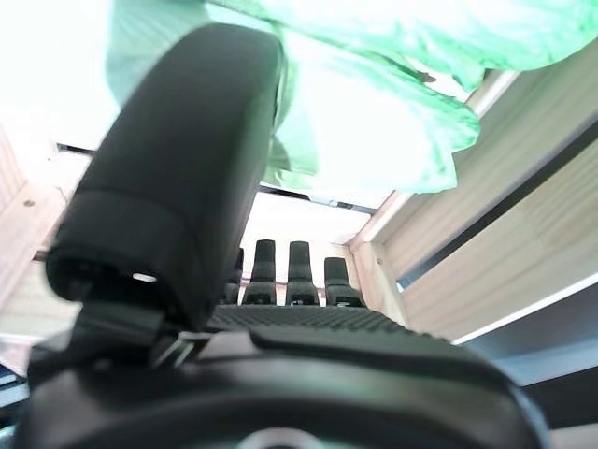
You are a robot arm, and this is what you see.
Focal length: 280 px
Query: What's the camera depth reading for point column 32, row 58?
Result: 175 mm
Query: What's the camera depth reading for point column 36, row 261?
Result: 236 mm
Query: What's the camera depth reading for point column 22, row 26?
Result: 161 mm
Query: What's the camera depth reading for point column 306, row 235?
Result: 320 mm
